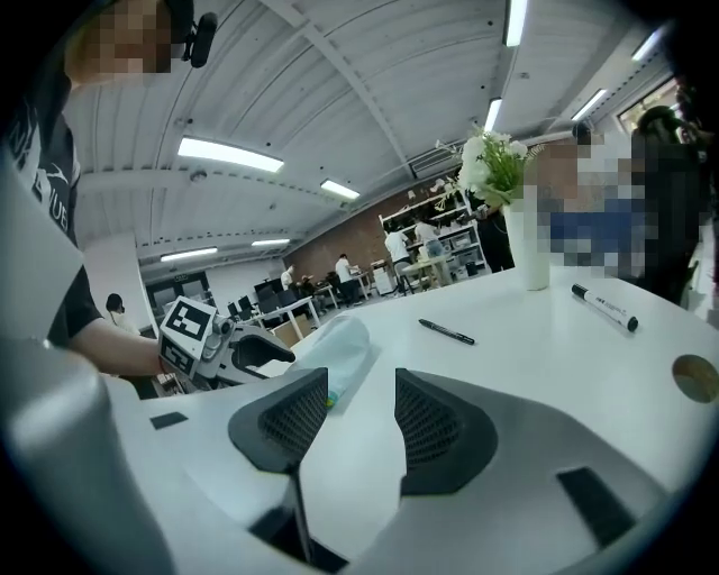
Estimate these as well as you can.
How far off is the pouch near x=337, y=349 from whoever took this picture, in feet? Leave out the unit. -> 0.9
The spot at x=356, y=229 or the spot at x=321, y=206: which one is farther away from the camera? -> spot at x=356, y=229
So how far is the pouch near x=337, y=349 from the spot at x=391, y=181, in feet? Leave out the unit. -> 16.1
Give me the depth of the spot at x=303, y=298. (in feet) Leave out the unit. -> 11.0
Distance of the spot at x=344, y=224 from the lens, in feet? Leave out the unit. -> 16.3
